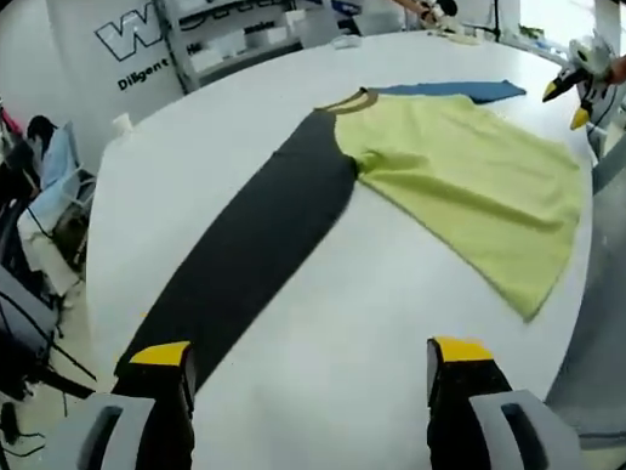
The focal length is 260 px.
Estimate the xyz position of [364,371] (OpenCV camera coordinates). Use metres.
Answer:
(0.034, 0.090, 0.151)

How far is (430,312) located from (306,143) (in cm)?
26.9

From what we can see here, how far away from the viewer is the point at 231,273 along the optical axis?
0.222 metres

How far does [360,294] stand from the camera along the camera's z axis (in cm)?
19.0

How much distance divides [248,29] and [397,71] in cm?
247.9

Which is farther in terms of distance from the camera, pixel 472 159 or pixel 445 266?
pixel 472 159

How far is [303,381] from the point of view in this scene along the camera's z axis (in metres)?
0.153

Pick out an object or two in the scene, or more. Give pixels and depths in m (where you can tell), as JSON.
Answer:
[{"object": "white round table", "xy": [322, 337], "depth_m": 0.173}, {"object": "blue sleeve", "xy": [455, 90]}, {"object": "brown collar", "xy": [346, 102], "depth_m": 0.426}, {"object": "dark grey sleeve", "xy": [243, 245], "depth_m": 0.242}]

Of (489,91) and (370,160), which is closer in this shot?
(370,160)

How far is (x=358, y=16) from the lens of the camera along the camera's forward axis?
1.146m

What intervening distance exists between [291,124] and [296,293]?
12.25 inches

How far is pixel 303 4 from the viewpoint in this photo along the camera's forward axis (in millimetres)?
2140

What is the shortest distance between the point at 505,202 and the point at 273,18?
3.136m

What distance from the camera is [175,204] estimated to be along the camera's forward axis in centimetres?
31.6

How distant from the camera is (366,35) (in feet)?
3.921

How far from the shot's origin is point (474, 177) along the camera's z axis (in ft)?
0.805

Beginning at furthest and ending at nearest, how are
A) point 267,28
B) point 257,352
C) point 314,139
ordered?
point 267,28
point 314,139
point 257,352

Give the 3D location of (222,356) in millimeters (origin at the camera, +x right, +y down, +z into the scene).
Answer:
(-68, 92, 172)
